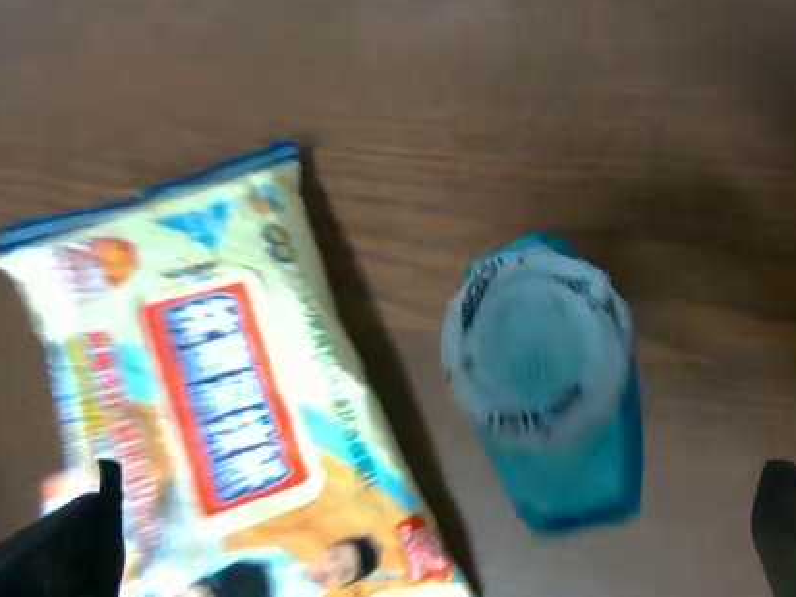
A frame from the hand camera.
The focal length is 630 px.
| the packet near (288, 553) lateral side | left |
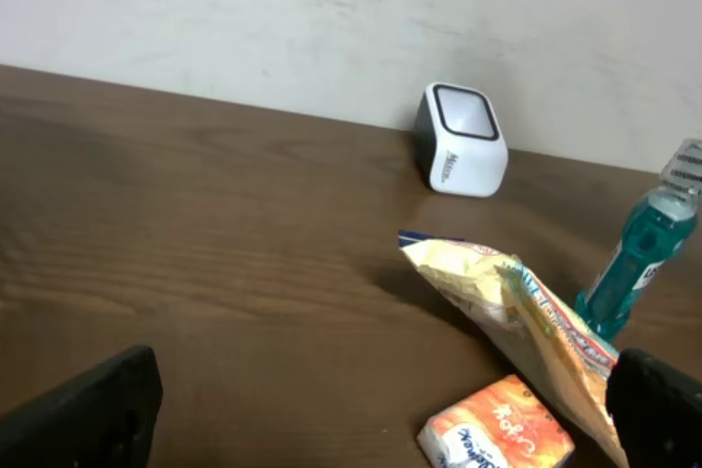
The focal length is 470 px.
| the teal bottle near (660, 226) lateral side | right |
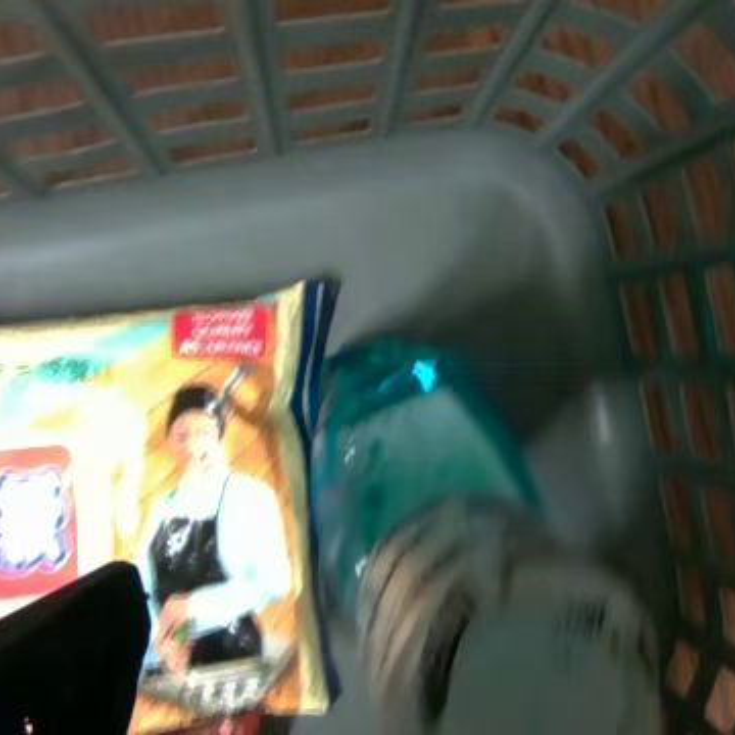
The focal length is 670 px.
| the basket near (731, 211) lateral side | right |
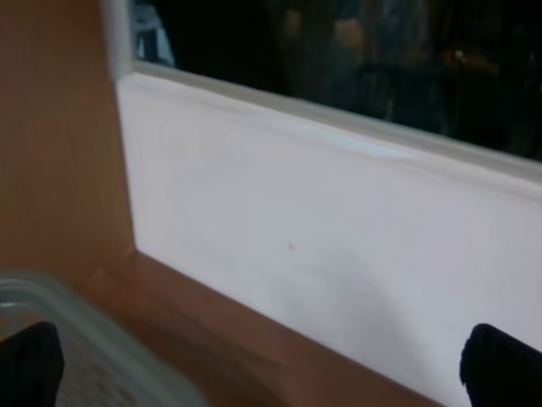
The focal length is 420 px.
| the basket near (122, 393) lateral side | left |
